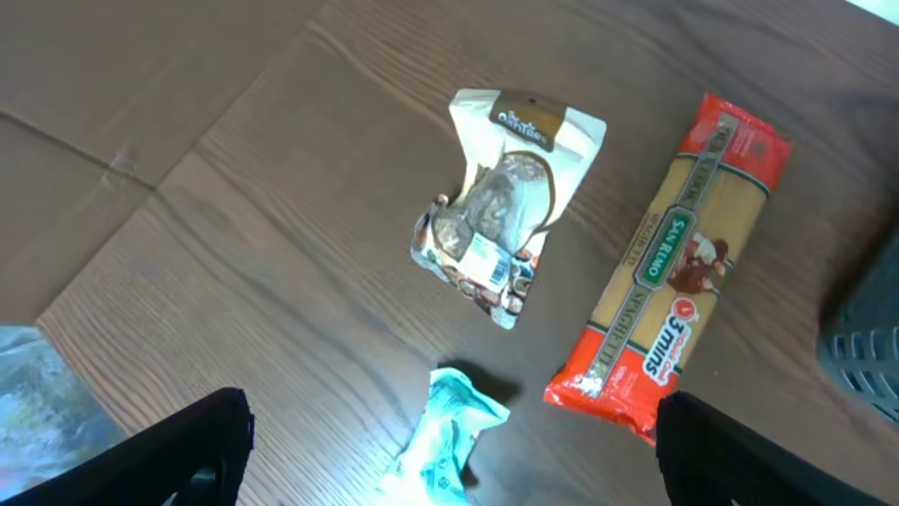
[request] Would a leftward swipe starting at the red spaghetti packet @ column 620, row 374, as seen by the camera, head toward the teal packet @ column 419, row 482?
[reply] yes
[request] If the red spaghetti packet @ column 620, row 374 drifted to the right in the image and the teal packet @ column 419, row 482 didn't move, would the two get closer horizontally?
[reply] no
